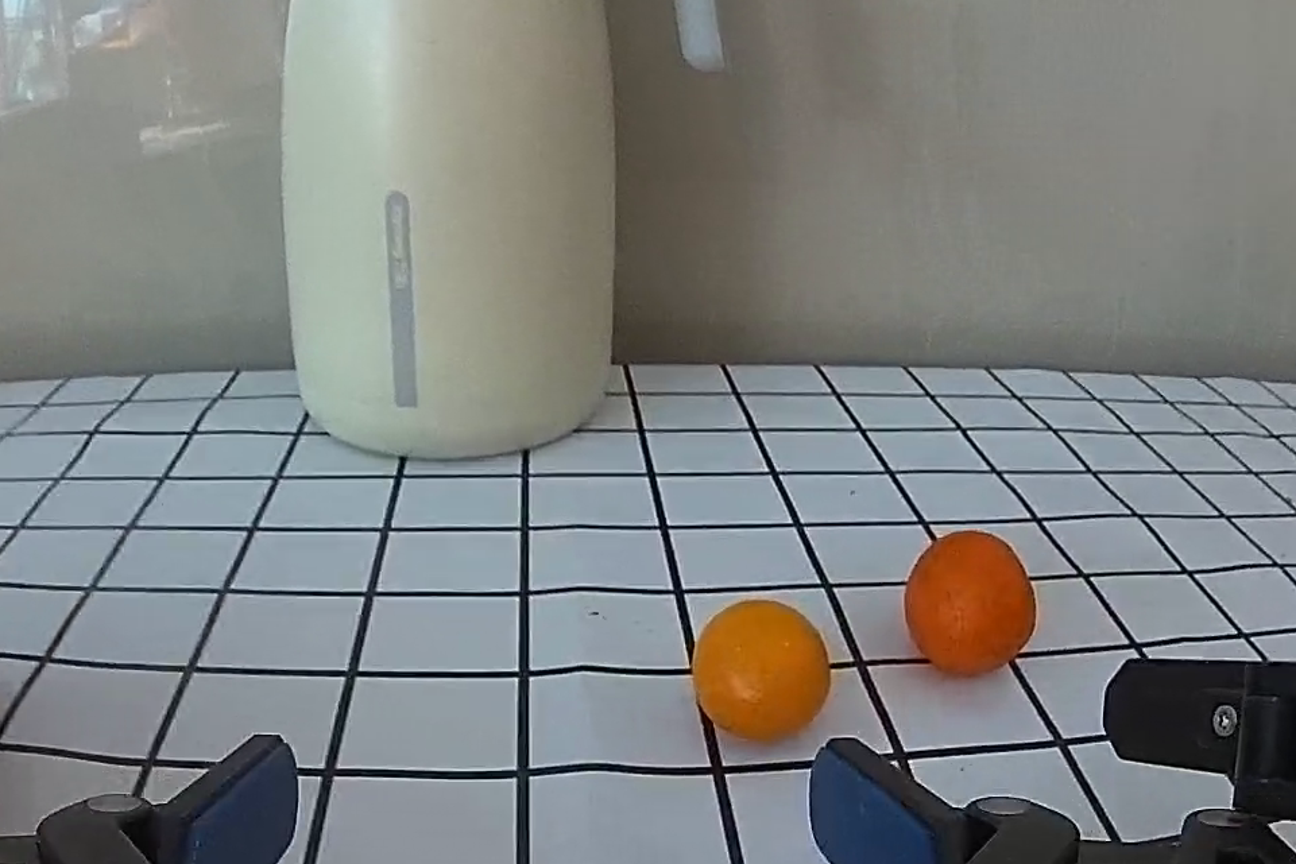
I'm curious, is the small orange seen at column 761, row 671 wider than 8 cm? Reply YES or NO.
NO
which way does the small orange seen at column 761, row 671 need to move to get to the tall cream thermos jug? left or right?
left
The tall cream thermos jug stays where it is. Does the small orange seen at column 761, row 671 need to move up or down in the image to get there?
up
